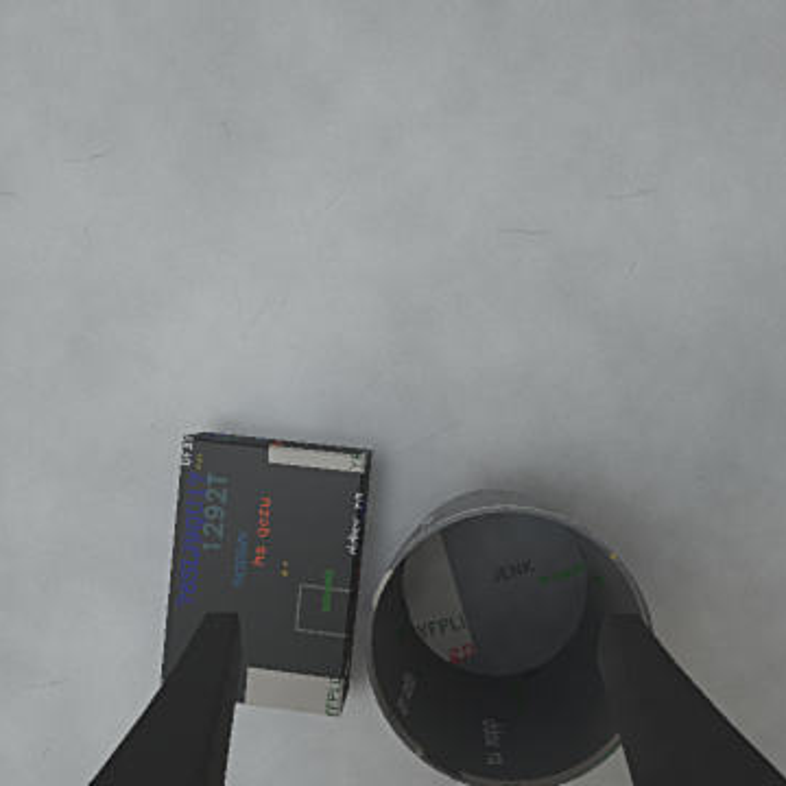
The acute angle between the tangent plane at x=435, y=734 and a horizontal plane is 87 deg.
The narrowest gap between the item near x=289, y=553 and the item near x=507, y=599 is 1.0 centimeters.
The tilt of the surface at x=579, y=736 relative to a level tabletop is 87 deg.
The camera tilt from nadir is 4 deg.
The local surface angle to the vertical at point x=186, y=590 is 90 deg.
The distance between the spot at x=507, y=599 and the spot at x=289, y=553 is 5.9 centimeters.
